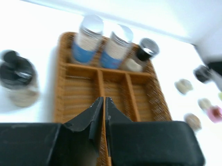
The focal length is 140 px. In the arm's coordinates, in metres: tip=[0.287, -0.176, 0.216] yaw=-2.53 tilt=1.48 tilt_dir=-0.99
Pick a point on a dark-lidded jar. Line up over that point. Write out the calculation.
Dark-lidded jar: pixel (17, 81)
Spot straight below the gripper: (73, 138)
Error right in the picture ≈ -0.119 m
Error up in the picture ≈ 0.059 m
Picture right, in the arm's axes = (cos(yaw), sin(yaw)) = (cos(-2.53), sin(-2.53)) = (-0.819, -0.574)
Picture up, in the arm's axes = (-sin(yaw), cos(yaw)) = (0.574, -0.819)
Move = error right × picture right + error up × picture up = -0.119 × (-0.819, -0.574) + 0.059 × (0.574, -0.819) = (0.131, 0.020) m
New position = tip + move = (0.287, -0.176) + (0.131, 0.020) = (0.418, -0.156) m
Length of the move = √(0.131² + 0.020²) = 0.133 m
Lined up before moving (within 0.02 m)? 0.133 ≥ 0.02, so no
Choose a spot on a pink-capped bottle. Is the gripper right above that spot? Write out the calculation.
Pink-capped bottle: pixel (215, 113)
Spot straight below the gripper: (73, 138)
Error right in the picture ≈ 0.373 m
Error up in the picture ≈ 0.078 m
Picture right, in the arm's axes = (cos(yaw), sin(yaw)) = (cos(-2.53), sin(-2.53)) = (-0.819, -0.574)
Picture up, in the arm's axes = (-sin(yaw), cos(yaw)) = (0.574, -0.819)
Move = error right × picture right + error up × picture up = 0.373 × (-0.819, -0.574) + 0.078 × (0.574, -0.819) = (-0.261, -0.278) m
New position = tip + move = (0.287, -0.176) + (-0.261, -0.278) = (0.026, -0.454) m
Length of the move = √((-0.261)² + (-0.278)²) = 0.381 m
Lined up (within 0.02 m)? 0.381 ≥ 0.02, so no
